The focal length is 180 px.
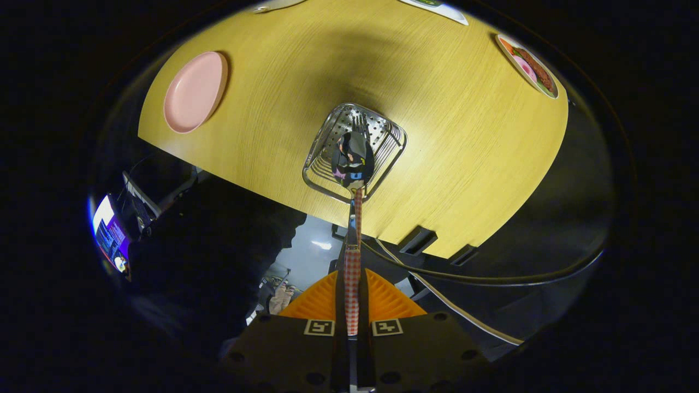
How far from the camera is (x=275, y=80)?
0.18 meters

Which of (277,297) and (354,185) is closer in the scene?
(354,185)

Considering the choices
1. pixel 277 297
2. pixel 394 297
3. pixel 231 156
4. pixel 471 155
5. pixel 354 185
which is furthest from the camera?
pixel 277 297

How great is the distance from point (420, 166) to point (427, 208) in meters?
0.09

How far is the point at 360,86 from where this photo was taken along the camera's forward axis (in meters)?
0.19

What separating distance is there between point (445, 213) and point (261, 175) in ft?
1.14

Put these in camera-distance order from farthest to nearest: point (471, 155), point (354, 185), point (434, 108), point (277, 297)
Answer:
point (277, 297), point (471, 155), point (434, 108), point (354, 185)

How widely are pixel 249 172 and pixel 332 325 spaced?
1.017ft

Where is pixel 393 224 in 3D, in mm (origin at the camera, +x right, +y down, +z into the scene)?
(76, 45, 333)

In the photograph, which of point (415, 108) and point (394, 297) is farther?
point (415, 108)

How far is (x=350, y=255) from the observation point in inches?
5.48

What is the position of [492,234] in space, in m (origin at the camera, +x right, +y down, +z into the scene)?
(0.348, 0.088, 0.342)

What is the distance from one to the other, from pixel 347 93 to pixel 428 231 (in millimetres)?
311

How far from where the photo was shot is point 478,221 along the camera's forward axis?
31.8cm

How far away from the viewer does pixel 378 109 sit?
0.21 metres

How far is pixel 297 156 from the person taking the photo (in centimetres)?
26.0

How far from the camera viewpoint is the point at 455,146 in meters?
0.23

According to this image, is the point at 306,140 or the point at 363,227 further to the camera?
the point at 363,227

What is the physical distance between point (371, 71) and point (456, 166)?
0.687 feet

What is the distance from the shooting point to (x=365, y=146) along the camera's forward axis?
0.15 meters

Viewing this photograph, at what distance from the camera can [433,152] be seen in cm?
24.1

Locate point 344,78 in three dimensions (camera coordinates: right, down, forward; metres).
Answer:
(-0.012, -0.191, 0.183)

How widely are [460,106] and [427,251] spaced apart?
1.140ft
